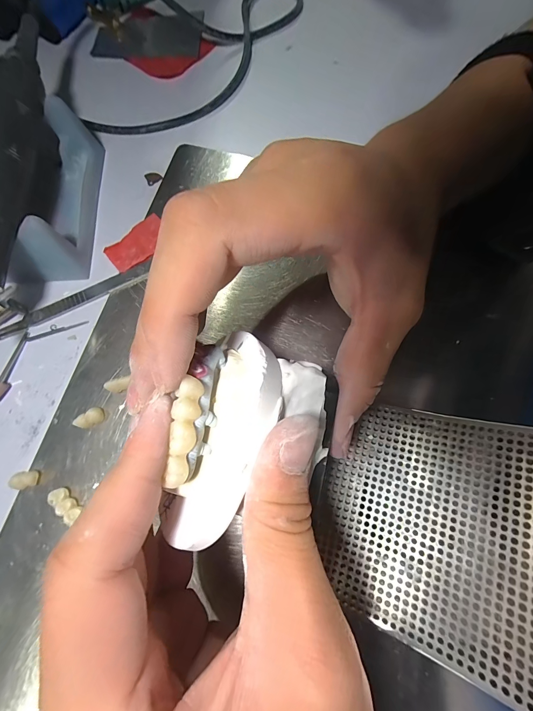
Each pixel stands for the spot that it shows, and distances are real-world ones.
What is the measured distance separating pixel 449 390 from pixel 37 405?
0.362 meters

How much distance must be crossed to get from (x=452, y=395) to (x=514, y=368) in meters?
0.060

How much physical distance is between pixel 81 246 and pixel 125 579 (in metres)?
0.198

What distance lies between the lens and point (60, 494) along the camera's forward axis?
16.1 centimetres

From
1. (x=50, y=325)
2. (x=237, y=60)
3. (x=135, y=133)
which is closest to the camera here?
(x=50, y=325)

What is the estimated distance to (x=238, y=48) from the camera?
0.833 ft

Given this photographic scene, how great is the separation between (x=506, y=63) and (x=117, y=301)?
9.58 inches

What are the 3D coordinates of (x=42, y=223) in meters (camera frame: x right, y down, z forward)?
(-0.122, -0.072, 0.167)

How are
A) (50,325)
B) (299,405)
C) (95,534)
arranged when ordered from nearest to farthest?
1. (95,534)
2. (299,405)
3. (50,325)

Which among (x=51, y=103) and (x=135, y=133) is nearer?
(x=51, y=103)

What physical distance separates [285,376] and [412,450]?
0.292 ft

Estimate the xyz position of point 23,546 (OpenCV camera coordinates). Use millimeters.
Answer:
(-127, 99, 160)

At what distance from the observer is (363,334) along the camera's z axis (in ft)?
0.385

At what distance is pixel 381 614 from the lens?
0.135 metres

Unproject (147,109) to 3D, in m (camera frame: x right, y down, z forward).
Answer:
(-0.110, -0.227, 0.284)

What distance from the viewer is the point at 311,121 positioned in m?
0.397

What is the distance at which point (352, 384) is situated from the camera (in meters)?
0.115

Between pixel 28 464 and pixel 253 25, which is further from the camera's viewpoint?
pixel 253 25

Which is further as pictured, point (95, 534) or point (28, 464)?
point (28, 464)

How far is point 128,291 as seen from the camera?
0.198m

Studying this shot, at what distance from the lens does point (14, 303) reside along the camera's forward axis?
19.1 cm

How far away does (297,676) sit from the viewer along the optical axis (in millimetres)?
72
